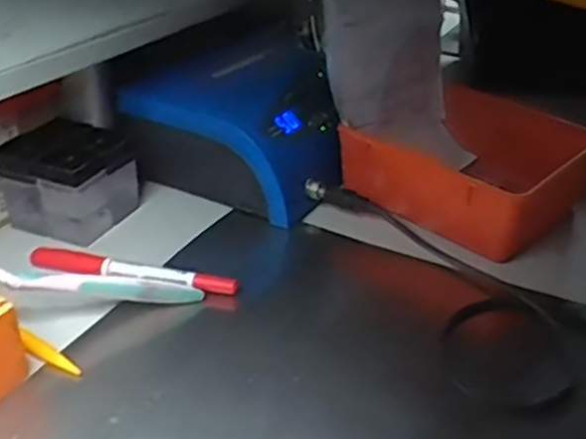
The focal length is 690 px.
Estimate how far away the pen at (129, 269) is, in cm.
45.1
